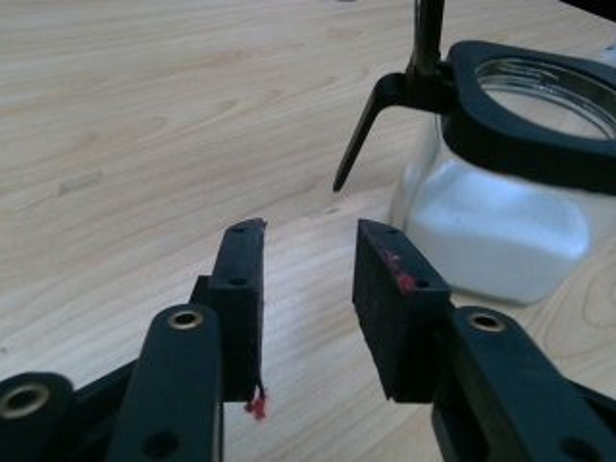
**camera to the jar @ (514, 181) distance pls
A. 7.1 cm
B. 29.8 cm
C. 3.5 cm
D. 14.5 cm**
D

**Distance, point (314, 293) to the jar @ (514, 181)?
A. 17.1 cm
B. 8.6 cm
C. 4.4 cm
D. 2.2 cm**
B

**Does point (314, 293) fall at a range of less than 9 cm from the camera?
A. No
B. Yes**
A

